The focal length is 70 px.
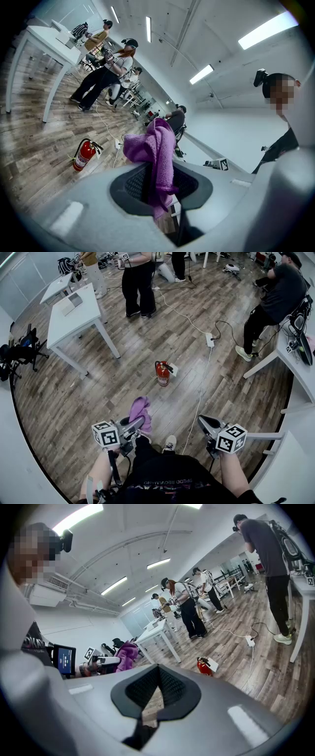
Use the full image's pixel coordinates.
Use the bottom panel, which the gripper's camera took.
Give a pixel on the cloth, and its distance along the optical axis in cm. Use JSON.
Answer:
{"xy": [127, 651], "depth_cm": 27.4}

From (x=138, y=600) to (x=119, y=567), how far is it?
9.804 ft

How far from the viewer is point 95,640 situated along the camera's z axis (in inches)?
95.12

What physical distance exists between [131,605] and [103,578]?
10.186 feet

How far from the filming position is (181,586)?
1264 mm

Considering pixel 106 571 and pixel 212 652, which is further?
pixel 106 571

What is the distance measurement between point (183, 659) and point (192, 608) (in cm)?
102.1

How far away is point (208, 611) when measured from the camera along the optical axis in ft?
8.350

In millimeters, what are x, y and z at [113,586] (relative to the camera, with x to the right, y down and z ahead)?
(-1808, -1690, 2468)

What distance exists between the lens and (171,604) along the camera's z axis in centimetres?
140.4

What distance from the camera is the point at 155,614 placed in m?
3.171

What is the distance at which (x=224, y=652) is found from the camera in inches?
35.11

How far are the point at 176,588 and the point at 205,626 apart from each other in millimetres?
1305

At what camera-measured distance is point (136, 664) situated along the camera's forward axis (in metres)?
2.156

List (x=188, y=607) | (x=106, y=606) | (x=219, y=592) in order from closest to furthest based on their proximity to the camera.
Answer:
(x=188, y=607), (x=219, y=592), (x=106, y=606)

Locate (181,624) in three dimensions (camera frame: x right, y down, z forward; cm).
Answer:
(98.4, -18.5, 312.7)

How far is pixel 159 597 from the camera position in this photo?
8.336 feet

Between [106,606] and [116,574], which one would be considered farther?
[106,606]
